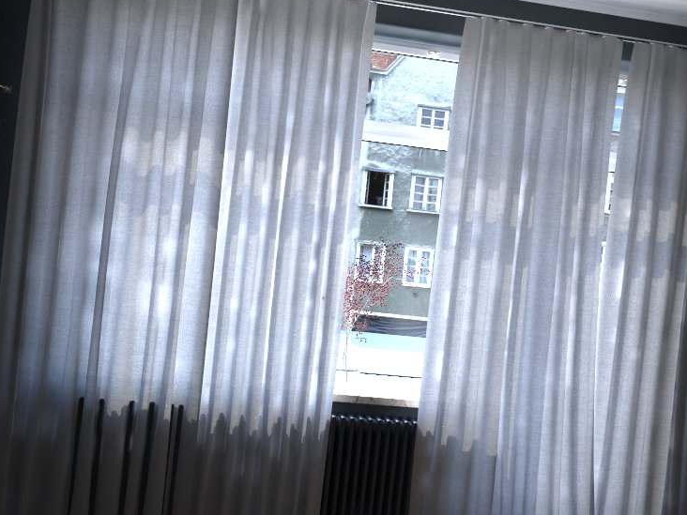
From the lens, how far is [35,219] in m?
3.84

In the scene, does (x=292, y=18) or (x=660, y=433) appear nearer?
(x=292, y=18)

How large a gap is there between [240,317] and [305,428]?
2.03 ft

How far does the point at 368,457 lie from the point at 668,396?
1583mm

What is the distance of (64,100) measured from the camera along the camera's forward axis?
380 cm

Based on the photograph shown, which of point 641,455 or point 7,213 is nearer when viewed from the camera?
point 7,213

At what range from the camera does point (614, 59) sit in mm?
4227

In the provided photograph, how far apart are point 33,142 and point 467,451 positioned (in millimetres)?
2544

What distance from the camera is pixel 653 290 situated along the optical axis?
427 centimetres

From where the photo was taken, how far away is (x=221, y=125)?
12.9 ft

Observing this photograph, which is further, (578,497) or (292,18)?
(578,497)

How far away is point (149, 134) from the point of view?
3867 mm

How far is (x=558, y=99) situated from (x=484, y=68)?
43 cm

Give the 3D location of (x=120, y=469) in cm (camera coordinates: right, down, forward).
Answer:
(-105, 100, 392)

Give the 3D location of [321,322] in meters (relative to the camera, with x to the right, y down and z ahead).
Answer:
(-0.11, 0.32, 4.05)

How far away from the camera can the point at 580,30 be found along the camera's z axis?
4188 mm

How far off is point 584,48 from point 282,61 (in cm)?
151

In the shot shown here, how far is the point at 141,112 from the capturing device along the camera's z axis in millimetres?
3891

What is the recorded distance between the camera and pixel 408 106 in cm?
447

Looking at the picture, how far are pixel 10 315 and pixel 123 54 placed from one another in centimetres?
132

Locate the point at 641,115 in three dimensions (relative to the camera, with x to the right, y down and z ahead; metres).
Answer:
(1.52, -0.72, 4.27)
